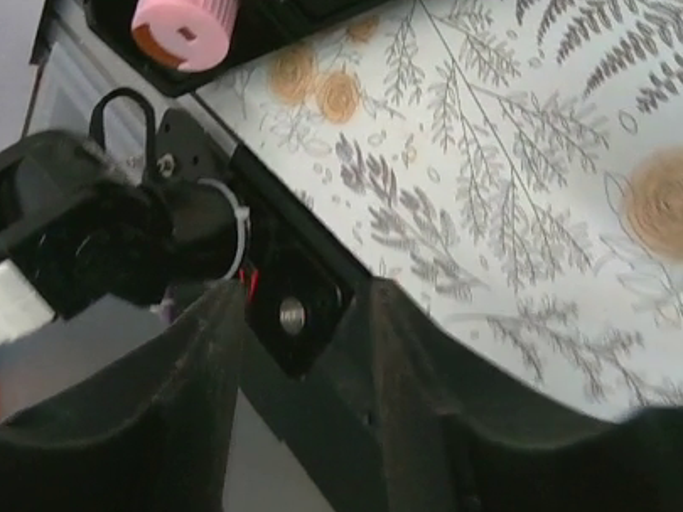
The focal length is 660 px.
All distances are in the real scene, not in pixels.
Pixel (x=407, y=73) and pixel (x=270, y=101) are 10 cm apart.
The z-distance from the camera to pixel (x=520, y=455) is 4 cm.
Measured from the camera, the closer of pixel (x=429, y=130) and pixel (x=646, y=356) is pixel (x=646, y=356).
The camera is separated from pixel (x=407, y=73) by 32 cm.
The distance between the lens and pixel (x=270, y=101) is 38 cm.
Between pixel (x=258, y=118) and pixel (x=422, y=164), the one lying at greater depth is pixel (x=258, y=118).
